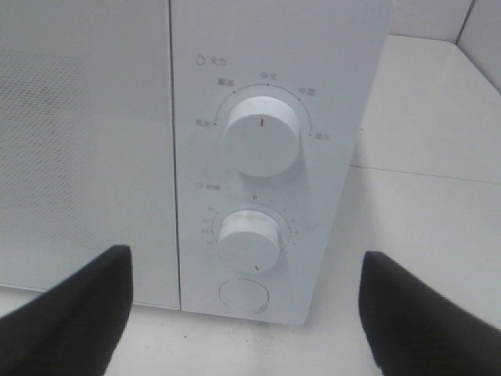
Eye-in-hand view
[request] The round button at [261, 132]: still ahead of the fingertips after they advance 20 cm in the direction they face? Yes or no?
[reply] no
